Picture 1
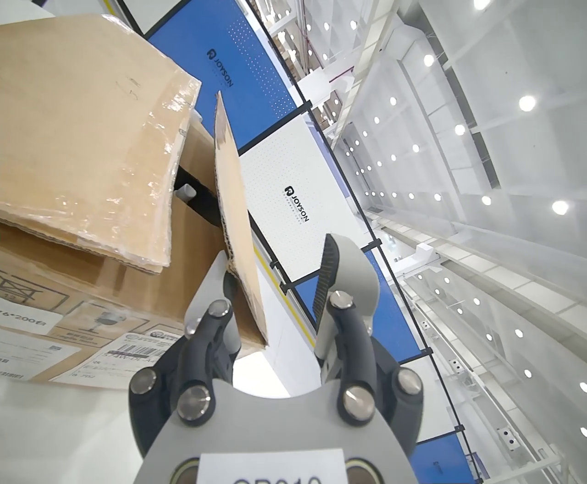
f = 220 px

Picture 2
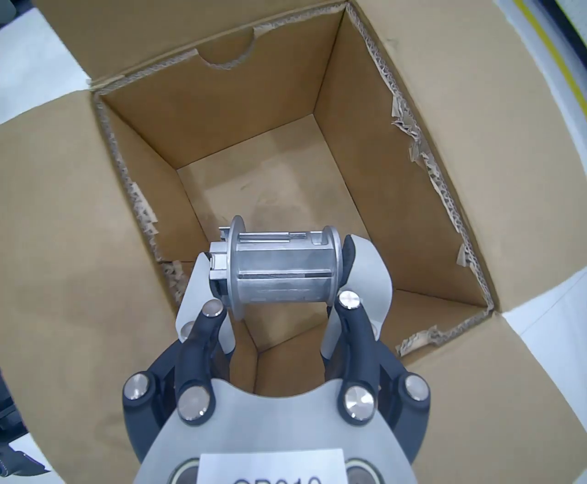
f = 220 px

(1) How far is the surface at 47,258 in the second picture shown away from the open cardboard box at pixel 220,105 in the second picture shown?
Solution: Approximately 0.20 meters
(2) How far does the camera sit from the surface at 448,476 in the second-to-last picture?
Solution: Approximately 2.84 meters
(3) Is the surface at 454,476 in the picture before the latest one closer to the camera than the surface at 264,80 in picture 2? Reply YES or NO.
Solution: NO
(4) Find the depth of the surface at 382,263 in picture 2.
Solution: Approximately 0.10 meters
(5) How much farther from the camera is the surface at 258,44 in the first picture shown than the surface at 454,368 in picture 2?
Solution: 1.75 meters
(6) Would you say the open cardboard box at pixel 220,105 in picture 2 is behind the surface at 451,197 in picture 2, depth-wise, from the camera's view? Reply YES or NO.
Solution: YES
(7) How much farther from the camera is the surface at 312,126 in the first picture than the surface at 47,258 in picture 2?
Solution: 1.82 meters
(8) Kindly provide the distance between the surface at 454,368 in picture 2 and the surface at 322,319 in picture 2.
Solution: Approximately 0.17 meters
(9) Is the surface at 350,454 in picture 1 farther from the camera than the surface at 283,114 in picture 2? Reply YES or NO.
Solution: NO
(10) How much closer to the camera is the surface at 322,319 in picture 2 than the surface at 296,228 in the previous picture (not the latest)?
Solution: 2.05 meters
